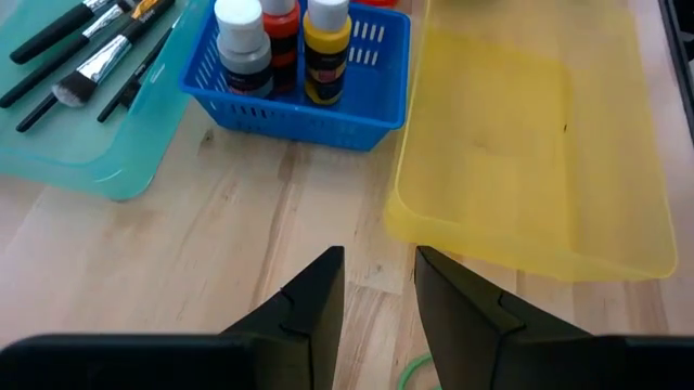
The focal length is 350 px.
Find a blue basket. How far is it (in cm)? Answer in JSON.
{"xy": [348, 125], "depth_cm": 24.3}
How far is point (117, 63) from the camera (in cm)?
29.1
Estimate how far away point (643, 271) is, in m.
0.213
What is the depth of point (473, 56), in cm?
35.6
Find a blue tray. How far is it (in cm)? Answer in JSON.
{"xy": [66, 135], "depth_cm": 26.1}
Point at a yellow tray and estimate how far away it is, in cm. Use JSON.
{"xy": [528, 193], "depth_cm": 30.2}
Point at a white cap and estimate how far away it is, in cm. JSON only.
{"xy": [246, 23], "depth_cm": 19.7}
